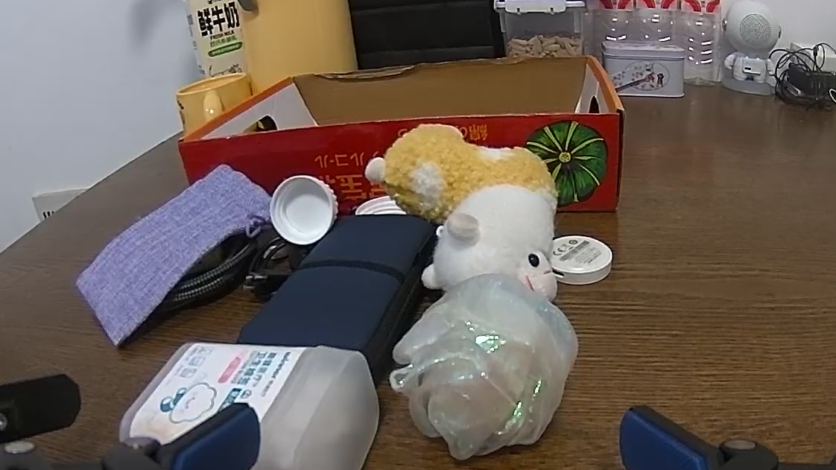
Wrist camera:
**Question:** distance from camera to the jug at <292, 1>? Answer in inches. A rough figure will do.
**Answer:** Approx. 22 in

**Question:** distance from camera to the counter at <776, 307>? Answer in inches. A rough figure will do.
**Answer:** Approx. 10 in

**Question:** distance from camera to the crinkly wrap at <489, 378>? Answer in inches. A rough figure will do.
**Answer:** Approx. 7 in

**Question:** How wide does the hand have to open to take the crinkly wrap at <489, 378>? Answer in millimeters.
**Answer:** Approx. 59 mm

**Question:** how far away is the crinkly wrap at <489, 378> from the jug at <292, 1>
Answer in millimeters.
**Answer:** Approx. 560 mm

